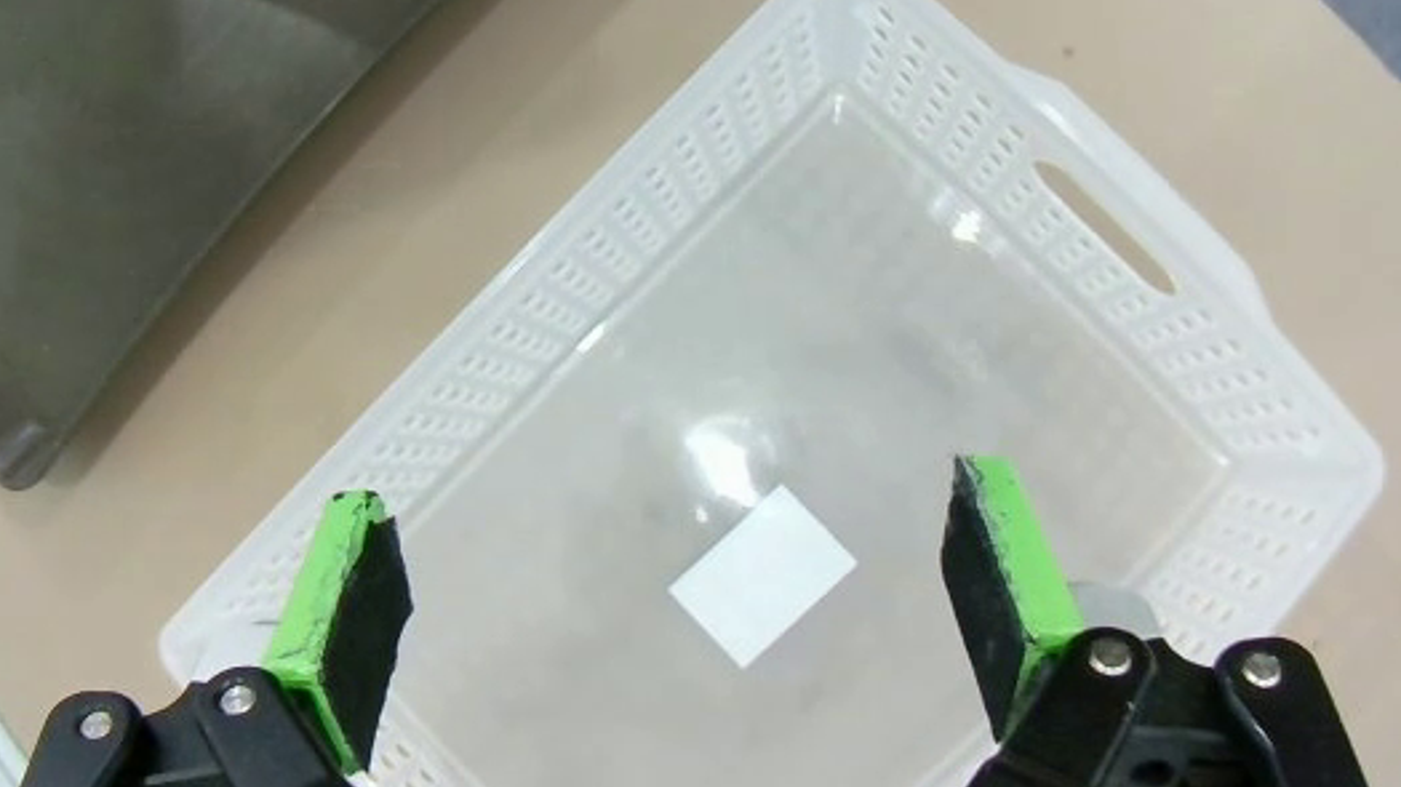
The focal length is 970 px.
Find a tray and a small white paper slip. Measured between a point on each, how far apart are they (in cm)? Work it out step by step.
Tray: pixel (660, 468), depth ~ 30.9 cm
Small white paper slip: pixel (777, 561), depth ~ 30.0 cm
Difference across the image ~ 4.8 cm
Depth difference = 30.9 - 30.0 = 0.9 cm
Total distance = sqrt(difference across the image**2 + depth difference**2) = sqrt(4.8**2 + 0.9**2) = 4.9 cm
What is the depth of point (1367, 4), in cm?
114.0
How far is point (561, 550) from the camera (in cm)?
31.0
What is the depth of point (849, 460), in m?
0.301
